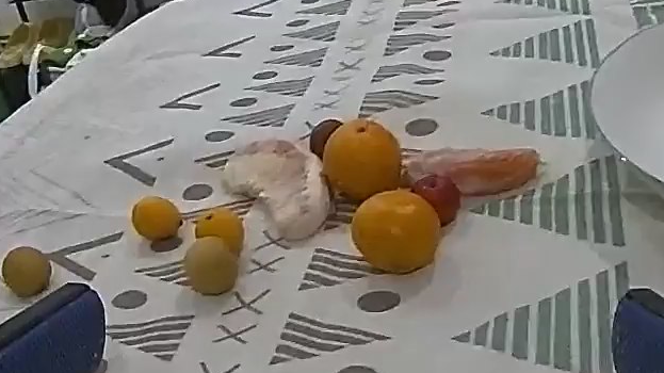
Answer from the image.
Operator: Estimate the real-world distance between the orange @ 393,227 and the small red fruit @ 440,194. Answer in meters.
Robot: 0.042
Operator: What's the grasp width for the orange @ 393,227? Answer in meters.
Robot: 0.039
